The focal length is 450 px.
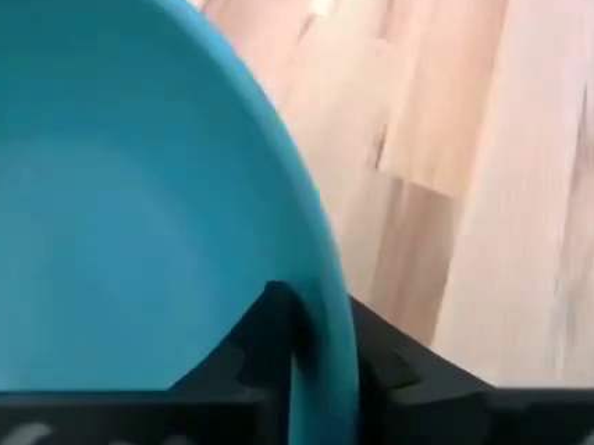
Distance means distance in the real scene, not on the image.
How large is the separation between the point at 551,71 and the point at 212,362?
0.211m

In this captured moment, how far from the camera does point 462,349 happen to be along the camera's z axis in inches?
6.58

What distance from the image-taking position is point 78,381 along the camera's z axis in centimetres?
13.2

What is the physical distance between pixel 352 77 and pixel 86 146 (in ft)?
0.369

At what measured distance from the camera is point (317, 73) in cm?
18.6

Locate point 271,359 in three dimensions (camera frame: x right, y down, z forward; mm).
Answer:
(-4, 20, 67)

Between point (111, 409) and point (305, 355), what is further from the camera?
point (305, 355)

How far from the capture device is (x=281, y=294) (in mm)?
96

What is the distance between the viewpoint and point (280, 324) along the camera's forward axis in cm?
8.0

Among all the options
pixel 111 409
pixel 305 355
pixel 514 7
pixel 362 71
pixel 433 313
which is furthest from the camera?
pixel 514 7

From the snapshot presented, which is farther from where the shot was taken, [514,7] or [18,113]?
[514,7]

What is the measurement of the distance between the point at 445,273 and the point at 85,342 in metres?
0.128

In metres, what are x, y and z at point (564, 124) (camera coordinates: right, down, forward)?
(0.115, -0.042, 0.204)

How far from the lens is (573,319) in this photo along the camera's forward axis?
0.180 meters

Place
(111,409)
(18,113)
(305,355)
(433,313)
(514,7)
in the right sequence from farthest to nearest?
(514,7) > (433,313) > (18,113) > (305,355) > (111,409)

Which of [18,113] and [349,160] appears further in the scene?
[349,160]

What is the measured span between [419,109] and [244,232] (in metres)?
0.114

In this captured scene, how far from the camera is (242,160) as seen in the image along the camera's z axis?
0.331ft

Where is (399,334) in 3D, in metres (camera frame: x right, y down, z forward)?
(0.017, 0.019, 0.077)

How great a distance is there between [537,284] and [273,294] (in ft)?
0.424

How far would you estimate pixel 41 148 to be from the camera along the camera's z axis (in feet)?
0.402

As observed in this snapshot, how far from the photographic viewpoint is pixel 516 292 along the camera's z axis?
0.178m

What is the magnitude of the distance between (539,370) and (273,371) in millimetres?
145
